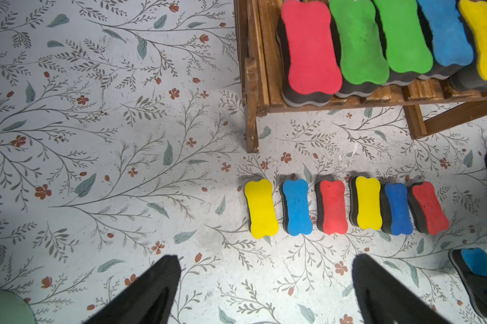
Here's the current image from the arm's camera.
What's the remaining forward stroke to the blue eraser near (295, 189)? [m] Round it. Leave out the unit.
0.15

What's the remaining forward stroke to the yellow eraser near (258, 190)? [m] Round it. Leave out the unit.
0.15

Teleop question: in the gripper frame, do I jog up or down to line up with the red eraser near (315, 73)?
up

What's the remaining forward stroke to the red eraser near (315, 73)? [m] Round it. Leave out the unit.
0.07

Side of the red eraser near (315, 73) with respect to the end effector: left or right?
right

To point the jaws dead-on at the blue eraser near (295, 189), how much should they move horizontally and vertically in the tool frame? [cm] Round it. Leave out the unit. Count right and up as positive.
(5, -6)

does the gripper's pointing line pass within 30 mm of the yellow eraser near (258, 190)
No.

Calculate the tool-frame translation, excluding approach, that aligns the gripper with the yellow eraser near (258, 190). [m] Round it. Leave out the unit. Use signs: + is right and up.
(-0.01, -0.06)

